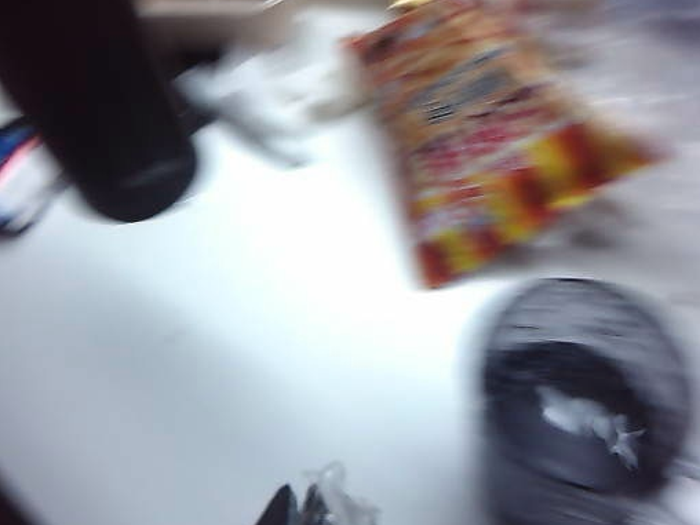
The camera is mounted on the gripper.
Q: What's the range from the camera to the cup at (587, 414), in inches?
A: 11.0 inches
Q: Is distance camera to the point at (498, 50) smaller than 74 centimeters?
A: Yes
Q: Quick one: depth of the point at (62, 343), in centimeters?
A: 36.1 centimeters
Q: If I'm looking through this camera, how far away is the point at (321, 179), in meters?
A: 0.407 meters
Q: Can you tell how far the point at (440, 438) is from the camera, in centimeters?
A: 30.1 centimeters
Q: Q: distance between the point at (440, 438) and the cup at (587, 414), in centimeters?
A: 6.8 centimeters
